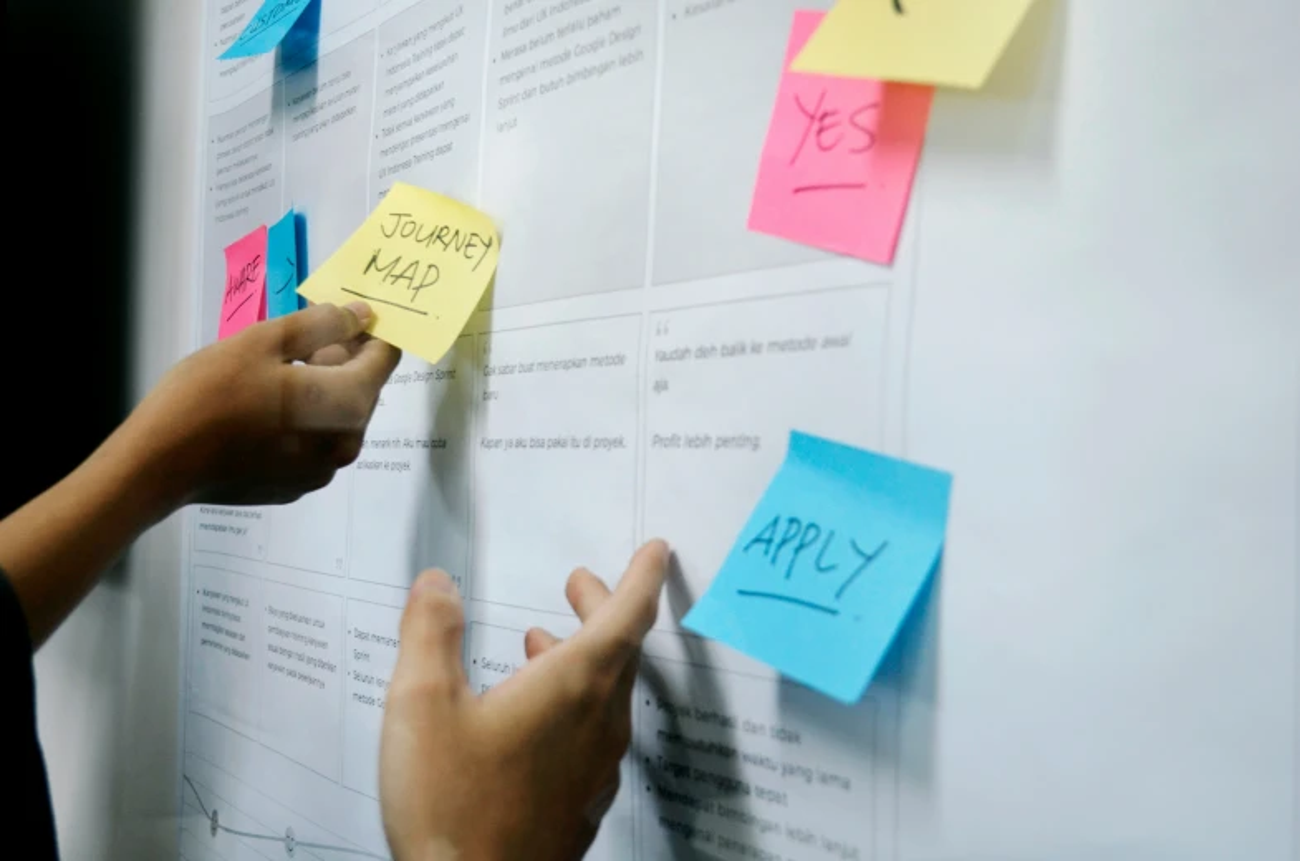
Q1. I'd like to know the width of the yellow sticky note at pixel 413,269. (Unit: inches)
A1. 3.1 inches

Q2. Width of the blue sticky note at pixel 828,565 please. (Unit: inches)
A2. 3.1 inches

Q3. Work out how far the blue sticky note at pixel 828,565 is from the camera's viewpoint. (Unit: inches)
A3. 14.1 inches

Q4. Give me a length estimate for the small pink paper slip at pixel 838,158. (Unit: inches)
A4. 3.1 inches

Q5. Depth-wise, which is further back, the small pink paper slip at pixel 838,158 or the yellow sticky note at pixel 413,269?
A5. The yellow sticky note

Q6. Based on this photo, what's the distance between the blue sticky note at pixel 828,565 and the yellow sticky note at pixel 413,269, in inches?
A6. 10.3 inches

